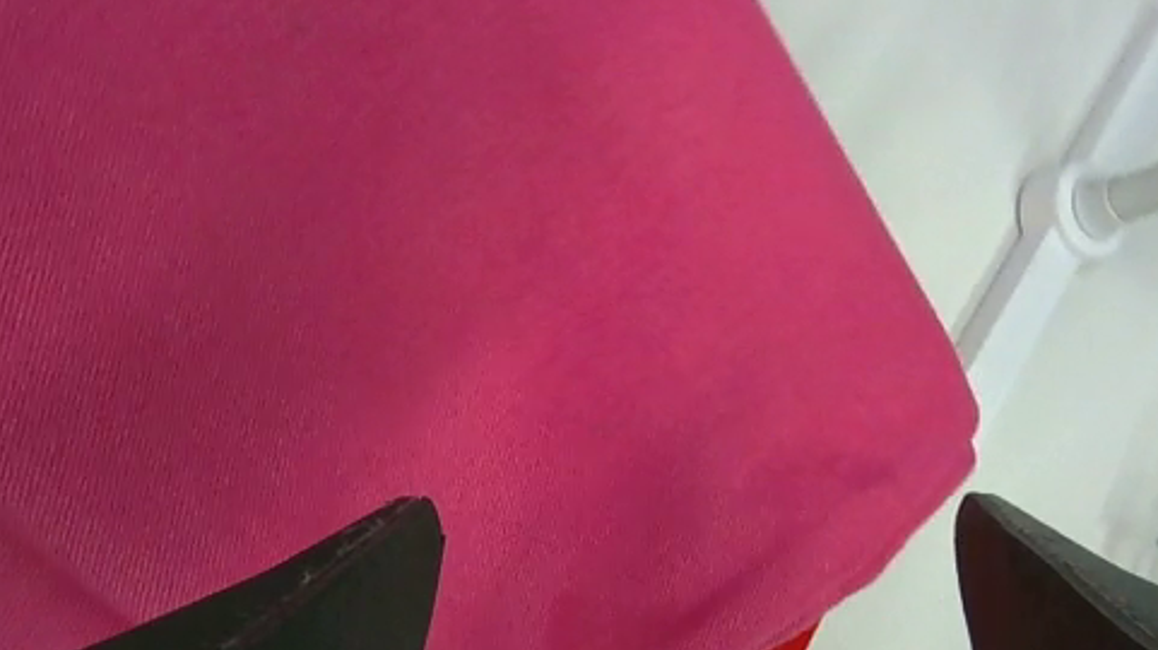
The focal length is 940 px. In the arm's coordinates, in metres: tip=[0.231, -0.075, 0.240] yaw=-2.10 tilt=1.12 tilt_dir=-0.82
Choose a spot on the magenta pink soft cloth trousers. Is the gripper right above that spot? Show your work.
Magenta pink soft cloth trousers: at (362, 164)
Where the gripper would land: (482, 537)
Error right in the image ≈ -0.039 m
Error up in the image ≈ 0.090 m
Image right, in the arm's axes = (cos(yaw), sin(yaw)) = (cos(-2.10), sin(-2.10)) = (-0.505, -0.863)
Image up, in the arm's axes = (-sin(yaw), cos(yaw)) = (0.863, -0.505)
Move = error right × image right + error up × image up = -0.039 × (-0.505, -0.863) + 0.090 × (0.863, -0.505) = (0.097, -0.012) m
New position = tip + move = (0.231, -0.075) + (0.097, -0.012) = (0.328, -0.087) m
Length of the move = √(0.097² + (-0.012)²) = 0.098 m
Lined up (within 0.02 m)? 0.098 ≥ 0.02, so no
